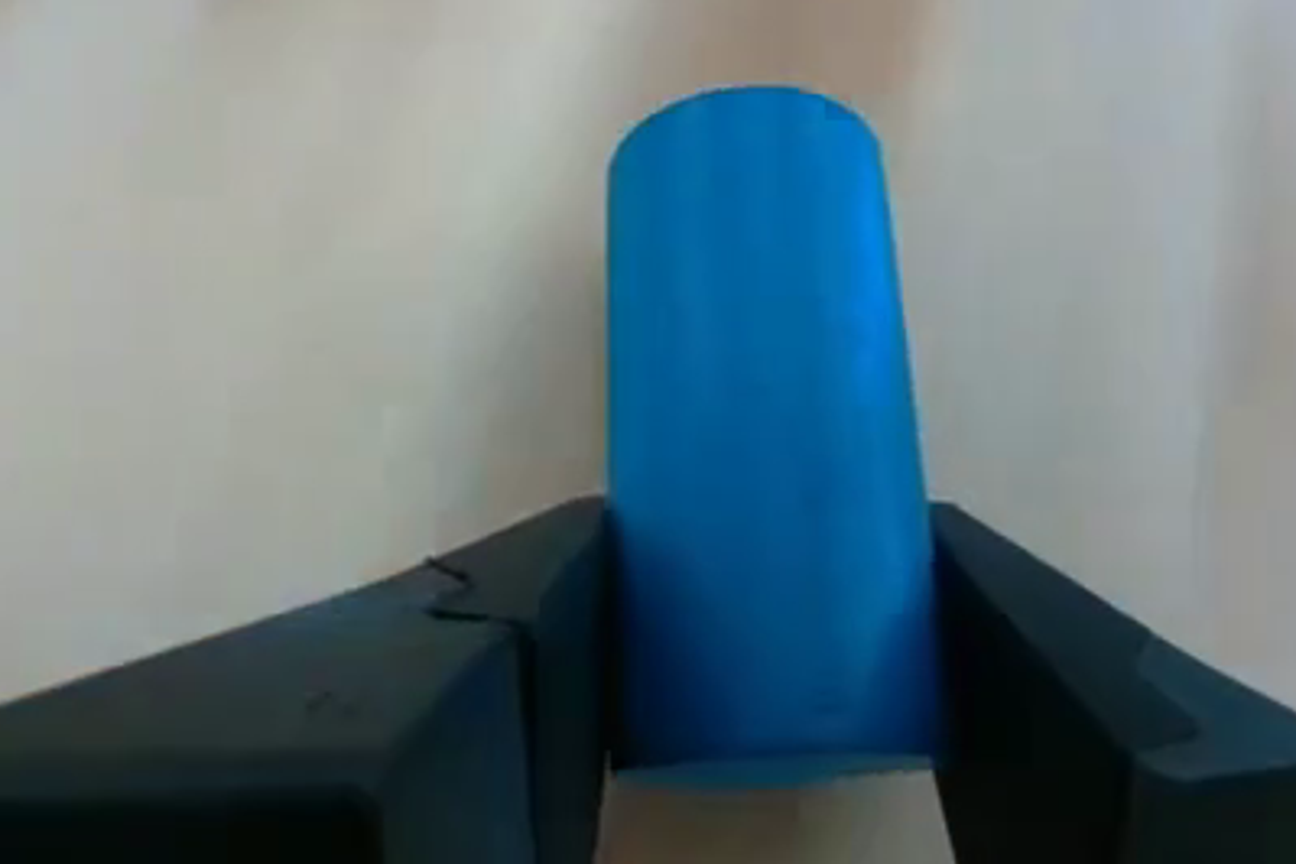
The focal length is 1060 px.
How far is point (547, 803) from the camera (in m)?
0.070
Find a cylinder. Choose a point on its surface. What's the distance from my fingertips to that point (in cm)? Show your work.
Where the fingertips would meet: pixel (751, 561), depth ≈ 11.0 cm
Cylinder: pixel (761, 420), depth ≈ 8.8 cm
Ahead = object depth - fingertip depth = 8.8 - 11.0 = -2.2 cm
Right of the fingertips ≈ -0.1 cm
Down from the fingertips ≈ -1.5 cm
Distance = √(ahead² + right² + down²) = √((-2.2)² + (-0.1)² + (-1.5)²) = 2.7 cm
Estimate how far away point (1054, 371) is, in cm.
11.9
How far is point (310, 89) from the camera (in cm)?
12.0
